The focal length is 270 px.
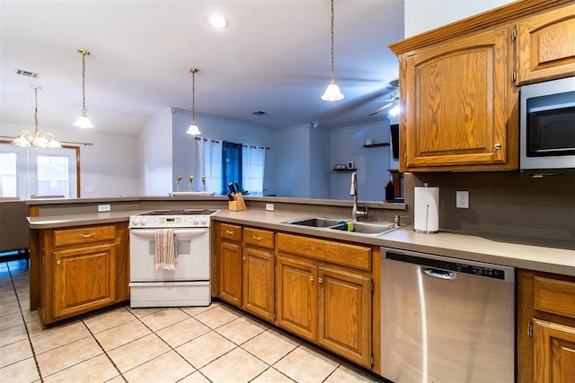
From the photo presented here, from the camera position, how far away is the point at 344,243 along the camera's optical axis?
169cm

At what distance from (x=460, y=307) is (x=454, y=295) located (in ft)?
0.19

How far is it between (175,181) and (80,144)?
2619mm

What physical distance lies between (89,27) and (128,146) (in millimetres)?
4399

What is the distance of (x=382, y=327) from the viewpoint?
5.08 feet

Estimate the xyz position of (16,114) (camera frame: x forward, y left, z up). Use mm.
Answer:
(4844, 4928, 1406)

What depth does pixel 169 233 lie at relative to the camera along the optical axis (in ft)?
8.13

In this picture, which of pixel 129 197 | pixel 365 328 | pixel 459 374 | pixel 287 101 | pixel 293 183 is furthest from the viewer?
pixel 293 183

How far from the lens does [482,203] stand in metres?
1.71

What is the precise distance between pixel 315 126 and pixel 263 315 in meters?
4.97

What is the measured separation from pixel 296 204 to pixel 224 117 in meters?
3.54

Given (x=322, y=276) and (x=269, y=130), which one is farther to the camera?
(x=269, y=130)

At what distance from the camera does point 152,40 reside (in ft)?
8.68

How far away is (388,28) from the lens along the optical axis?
2.45 meters

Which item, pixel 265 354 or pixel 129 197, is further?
pixel 129 197

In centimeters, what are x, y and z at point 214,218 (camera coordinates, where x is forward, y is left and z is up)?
(265, 73, -27)

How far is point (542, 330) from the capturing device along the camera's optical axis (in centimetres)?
111

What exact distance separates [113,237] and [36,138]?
289 cm

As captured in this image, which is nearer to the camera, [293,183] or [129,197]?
[129,197]

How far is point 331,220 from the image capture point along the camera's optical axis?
7.60ft

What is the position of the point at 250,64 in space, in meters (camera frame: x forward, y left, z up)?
(3.17, 0.44, 1.52)

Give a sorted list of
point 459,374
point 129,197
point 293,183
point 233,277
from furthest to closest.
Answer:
point 293,183, point 129,197, point 233,277, point 459,374

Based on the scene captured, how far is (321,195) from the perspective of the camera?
6551 mm
